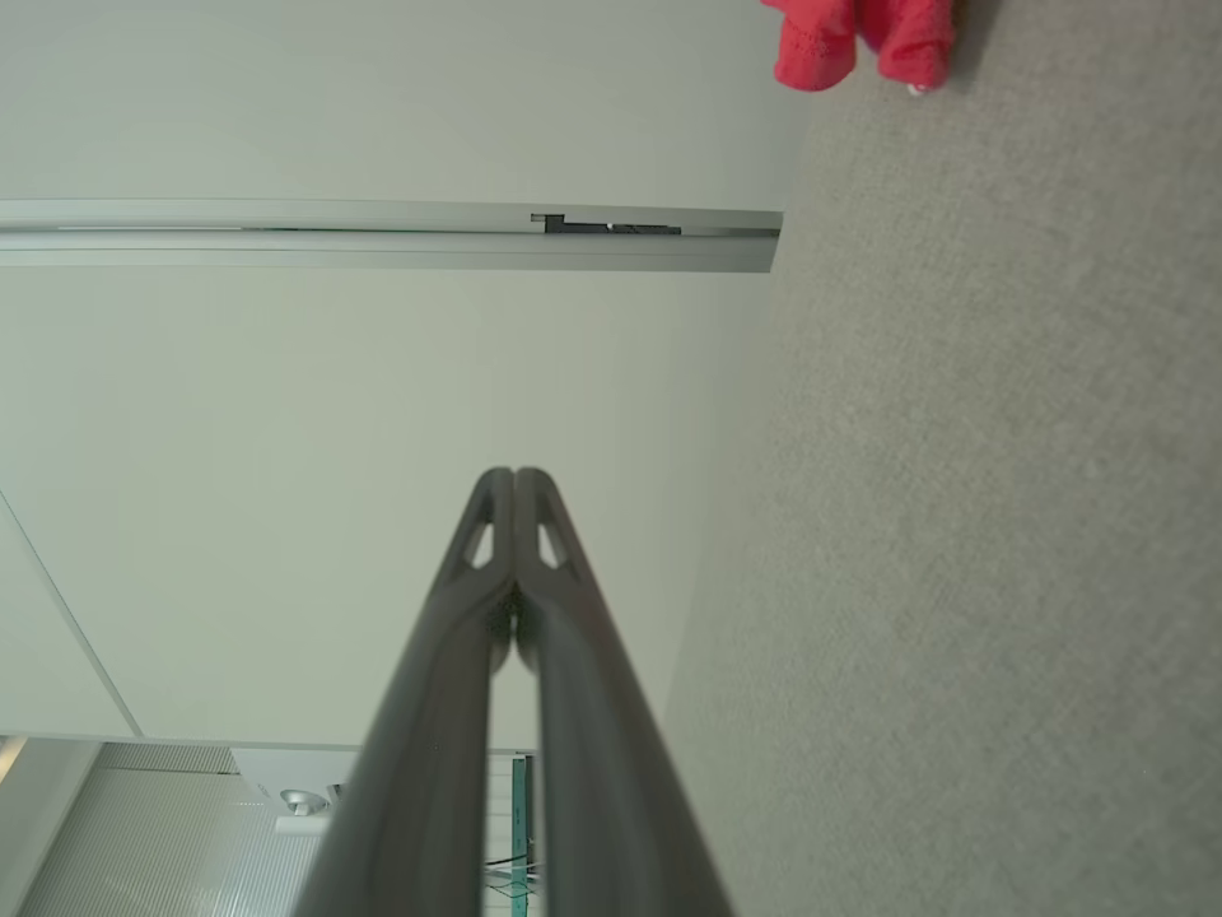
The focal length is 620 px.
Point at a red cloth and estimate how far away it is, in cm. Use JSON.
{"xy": [806, 68], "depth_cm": 20.6}
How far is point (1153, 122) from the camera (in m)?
0.131
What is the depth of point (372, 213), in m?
0.649
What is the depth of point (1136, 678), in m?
0.135
